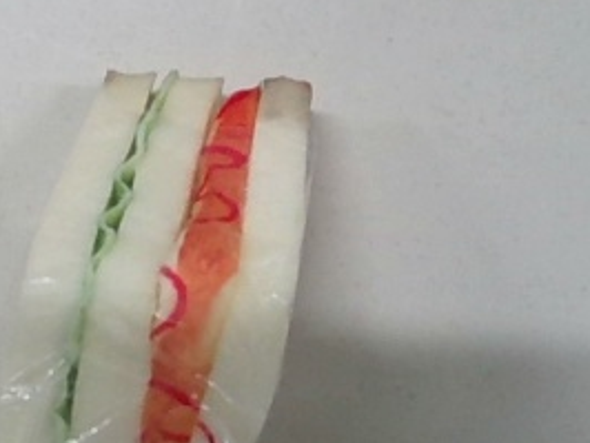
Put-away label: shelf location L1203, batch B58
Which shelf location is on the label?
L1203
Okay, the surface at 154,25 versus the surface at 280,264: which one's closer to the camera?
surface at 280,264
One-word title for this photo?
Sandwich
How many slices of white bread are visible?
There are three slices of white bread.
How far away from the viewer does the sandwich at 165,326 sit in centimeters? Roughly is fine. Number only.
13
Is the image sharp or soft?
Soft and slightly blurry
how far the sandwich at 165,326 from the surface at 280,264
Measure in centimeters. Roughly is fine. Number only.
2
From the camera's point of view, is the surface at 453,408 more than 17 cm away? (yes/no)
Yes
